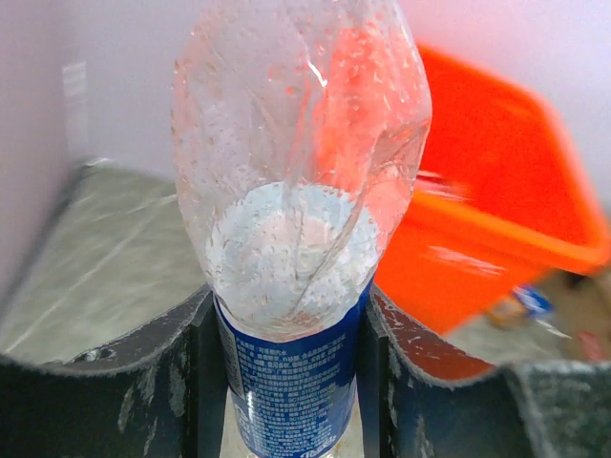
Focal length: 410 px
Is it more than 10 centimetres from the camera to the spot at (311,79)? Reply YES or NO.
NO
Would you say the spot at (332,151) or the spot at (445,218) is farther from the camera?
I'd go with the spot at (445,218).
what is distance of the spot at (552,208) to the camera
A rough figure will do.
Its depth is about 44 centimetres.
Where along the depth axis is the spot at (575,330), counting from the camera? A rough figure will do.
The depth is 76 centimetres.
dist the spot at (163,258) to the spot at (579,131)? A rough figure will do.
Roughly 70 centimetres.
